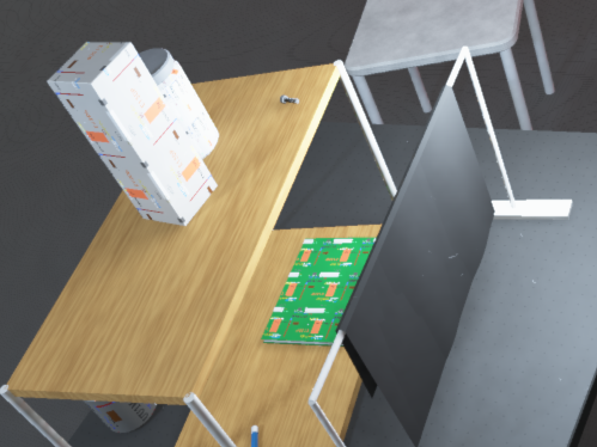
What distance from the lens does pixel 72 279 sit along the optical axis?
3.414 ft

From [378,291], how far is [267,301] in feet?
1.49

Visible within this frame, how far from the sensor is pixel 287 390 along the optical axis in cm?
119.2

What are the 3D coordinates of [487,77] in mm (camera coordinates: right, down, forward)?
(593, -459, 2805)

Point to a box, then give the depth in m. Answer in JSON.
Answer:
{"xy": [134, 130], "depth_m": 0.953}

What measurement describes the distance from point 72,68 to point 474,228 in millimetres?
511

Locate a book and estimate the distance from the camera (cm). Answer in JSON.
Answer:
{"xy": [317, 291], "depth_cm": 129.3}

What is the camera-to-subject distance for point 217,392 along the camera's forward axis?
1239mm

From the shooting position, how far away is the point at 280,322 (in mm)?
1276

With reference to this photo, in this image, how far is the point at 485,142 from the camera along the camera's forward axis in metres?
1.42

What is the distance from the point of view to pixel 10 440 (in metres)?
2.46

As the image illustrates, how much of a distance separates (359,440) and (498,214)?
394 mm

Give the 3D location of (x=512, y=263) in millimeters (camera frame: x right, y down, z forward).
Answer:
(294, 55, 1217)

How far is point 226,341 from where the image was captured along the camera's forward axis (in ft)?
4.28

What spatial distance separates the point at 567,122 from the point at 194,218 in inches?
68.50

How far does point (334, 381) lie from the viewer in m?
1.17
